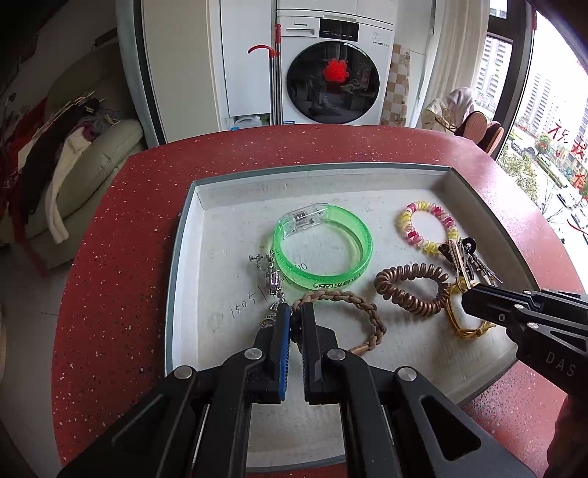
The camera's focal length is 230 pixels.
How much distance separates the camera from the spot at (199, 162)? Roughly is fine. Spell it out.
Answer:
two hundred seventy-three millimetres
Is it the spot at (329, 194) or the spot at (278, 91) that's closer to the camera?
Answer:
the spot at (329, 194)
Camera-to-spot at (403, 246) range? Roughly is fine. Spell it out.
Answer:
one hundred eighty-one millimetres
